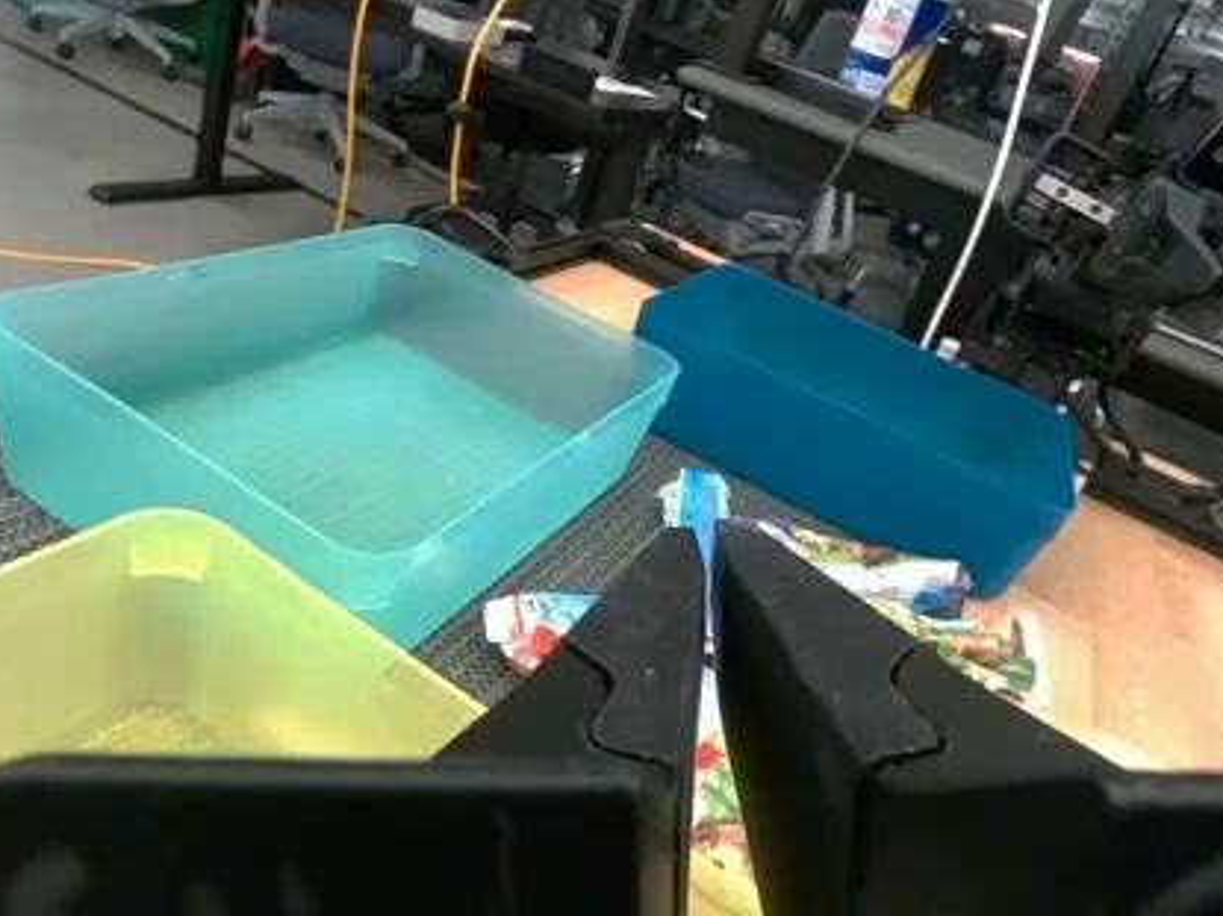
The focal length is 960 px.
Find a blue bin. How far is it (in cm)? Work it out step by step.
Location: (894, 443)
Opposite edges: (639, 326), (1062, 522)
Apparent span = √((1062 - 639)² + (522 - 326)²) = 466 px
Physical span ≈ 24.5 cm
Depth = focal length × physical span / apparent span = 960 × 24.5 / 466 = 50.5 cm
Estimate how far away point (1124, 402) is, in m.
0.970
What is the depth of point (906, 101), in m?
1.190
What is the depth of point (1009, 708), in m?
0.063
